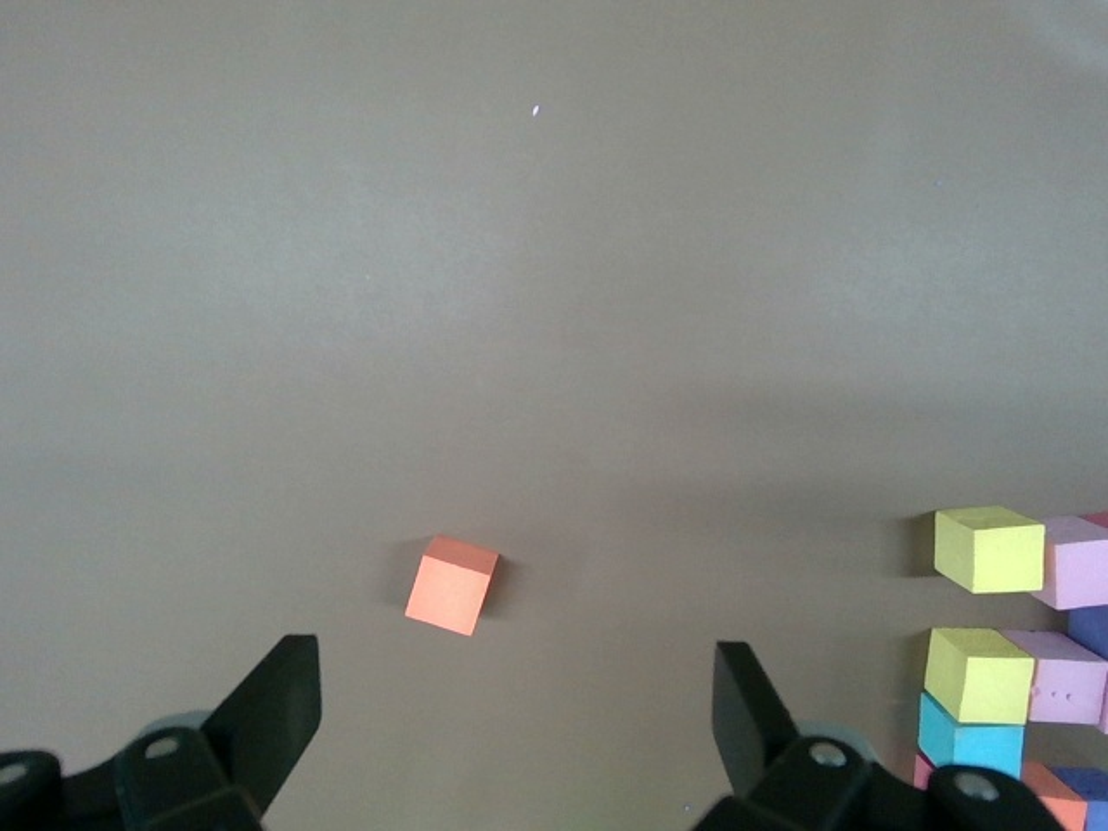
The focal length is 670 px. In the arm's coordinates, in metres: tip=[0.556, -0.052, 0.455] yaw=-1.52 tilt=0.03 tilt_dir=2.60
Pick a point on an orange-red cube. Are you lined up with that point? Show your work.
Orange-red cube: pixel (456, 570)
Going straight down, the gripper lands at: (558, 432)
Offset right in the image ≈ -0.090 m
Offset up in the image ≈ -0.113 m
Image right, in the arm's axes = (cos(yaw), sin(yaw)) = (cos(-1.52), sin(-1.52)) = (0.051, -0.999)
Image up, in the arm's axes = (-sin(yaw), cos(yaw)) = (0.999, 0.051)
Move = offset right * image right + offset up * image up = -0.090 * (0.051, -0.999) + (-0.113) * (0.999, 0.051) = (-0.117, 0.084) m
New position = tip + move = (0.556, -0.052) + (-0.117, 0.084) = (0.439, 0.032) m
Distance to move = sqrt((-0.117)^2 + 0.084^2) = 0.144 m
Lined up (within 0.02 m)? 0.144 >= 0.02, so no
